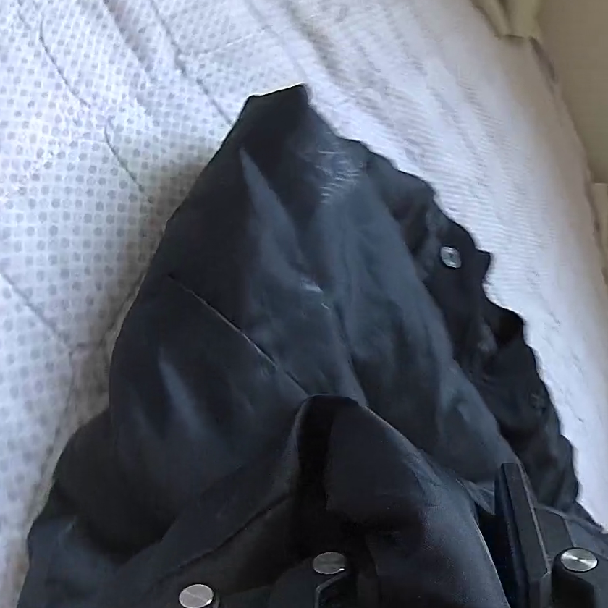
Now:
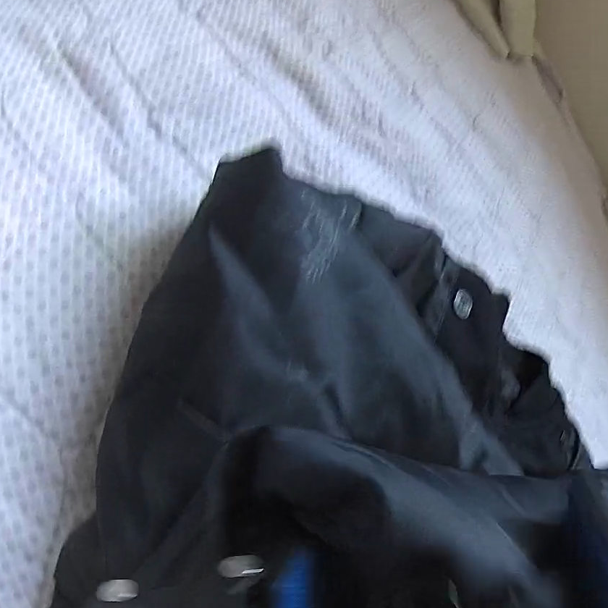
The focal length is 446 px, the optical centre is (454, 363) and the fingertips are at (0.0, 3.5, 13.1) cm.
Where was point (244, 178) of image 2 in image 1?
[275, 108]
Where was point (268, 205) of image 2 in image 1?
[295, 135]
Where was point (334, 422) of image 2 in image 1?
[338, 337]
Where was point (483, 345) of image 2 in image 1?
[468, 296]
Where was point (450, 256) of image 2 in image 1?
[442, 211]
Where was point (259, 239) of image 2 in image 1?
[285, 166]
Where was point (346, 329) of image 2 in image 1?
[354, 256]
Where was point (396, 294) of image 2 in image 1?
[397, 235]
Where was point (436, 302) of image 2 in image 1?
[427, 251]
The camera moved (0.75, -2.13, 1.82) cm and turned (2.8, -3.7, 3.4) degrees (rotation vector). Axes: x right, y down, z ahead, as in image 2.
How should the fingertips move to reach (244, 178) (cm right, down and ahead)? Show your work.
Same point in image 1: (275, 108)
Lens distortion: too large to triangulate
Depth ≈ 13.8 cm
Right of the camera ≈ -7.6 cm
Down from the camera ≈ -6.7 cm
From the fingertips = (right, down, depth) − fingertips = (-7.6, -6.7, 13.8) − (0.0, 3.5, 13.1) = (-7.6, -10.2, 0.7) cm
Between the fingers? no
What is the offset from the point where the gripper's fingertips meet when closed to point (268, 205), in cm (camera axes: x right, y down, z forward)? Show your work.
Same point in image 1: (295, 135)
Lens distortion: too large to triangulate
Depth ≈ 14.0 cm
Right of the camera ≈ -6.6 cm
Down from the camera ≈ -5.6 cm
From the fingertips = (right, down, depth) − fingertips = (-6.6, -5.6, 14.0) − (0.0, 3.5, 13.1) = (-6.6, -9.1, 0.9) cm
Between the fingers? no
